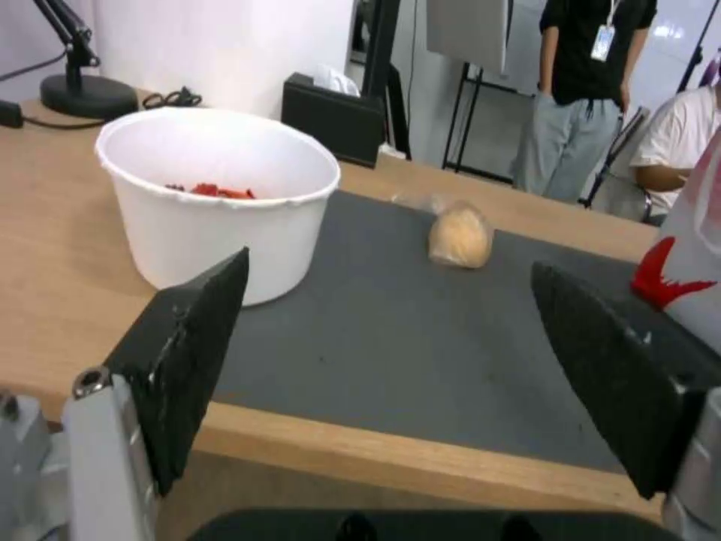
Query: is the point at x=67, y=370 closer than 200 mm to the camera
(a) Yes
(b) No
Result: b
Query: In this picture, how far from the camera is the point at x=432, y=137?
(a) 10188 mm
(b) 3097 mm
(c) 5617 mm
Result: b
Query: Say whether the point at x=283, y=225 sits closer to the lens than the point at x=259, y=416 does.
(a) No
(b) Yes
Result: a
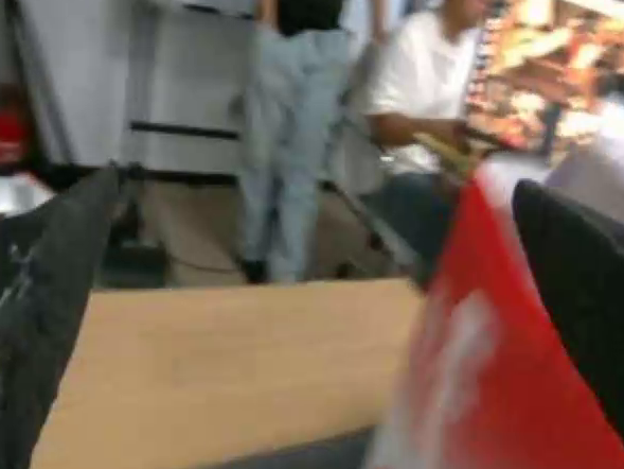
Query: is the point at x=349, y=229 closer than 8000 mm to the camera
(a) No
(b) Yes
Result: b
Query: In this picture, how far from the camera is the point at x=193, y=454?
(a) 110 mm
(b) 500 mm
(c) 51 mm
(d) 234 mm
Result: b
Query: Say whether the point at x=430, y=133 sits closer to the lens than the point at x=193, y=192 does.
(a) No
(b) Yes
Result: b
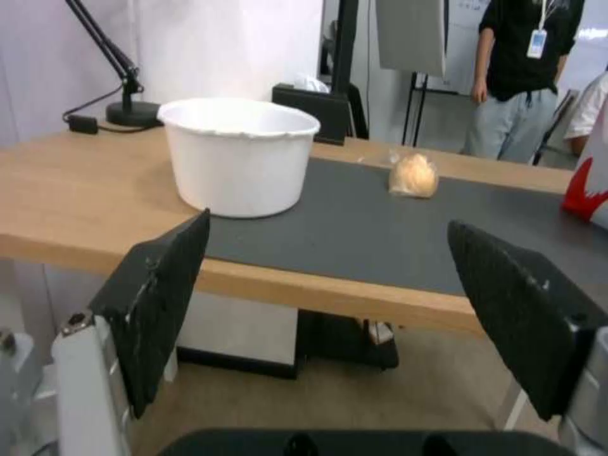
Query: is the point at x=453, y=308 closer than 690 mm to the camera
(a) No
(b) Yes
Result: b
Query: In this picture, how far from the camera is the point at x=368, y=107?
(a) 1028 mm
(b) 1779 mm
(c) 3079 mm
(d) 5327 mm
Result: c
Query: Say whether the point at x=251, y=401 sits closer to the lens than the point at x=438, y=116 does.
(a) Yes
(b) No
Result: a
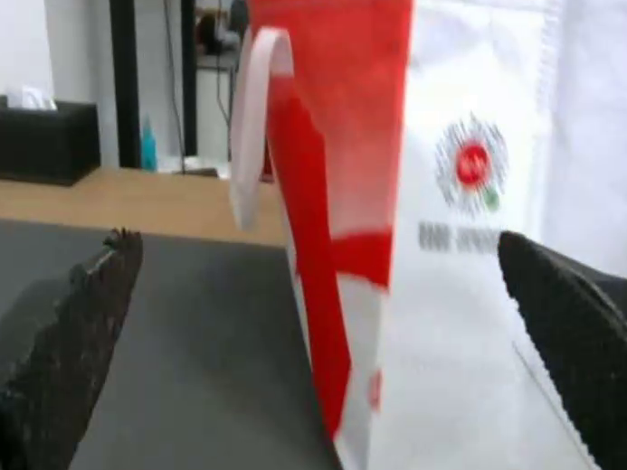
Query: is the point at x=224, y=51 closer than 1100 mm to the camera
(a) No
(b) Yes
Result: a
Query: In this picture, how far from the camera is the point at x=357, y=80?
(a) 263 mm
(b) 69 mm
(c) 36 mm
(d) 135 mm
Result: a
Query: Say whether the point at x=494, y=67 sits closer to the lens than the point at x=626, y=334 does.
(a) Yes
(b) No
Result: b
